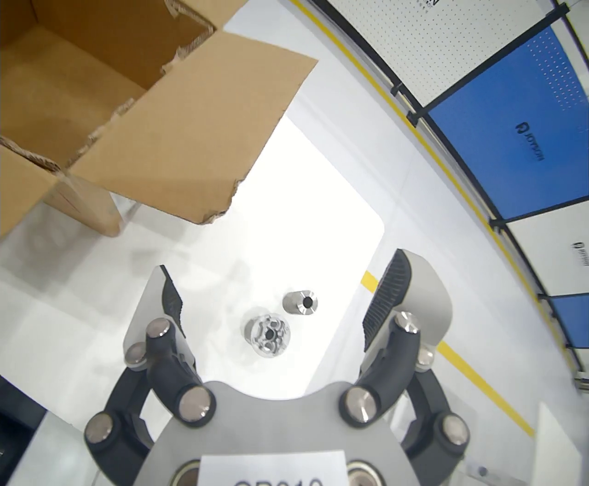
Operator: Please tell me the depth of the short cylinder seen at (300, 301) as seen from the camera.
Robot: 12.8 inches
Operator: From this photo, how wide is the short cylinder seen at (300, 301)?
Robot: 1.5 inches
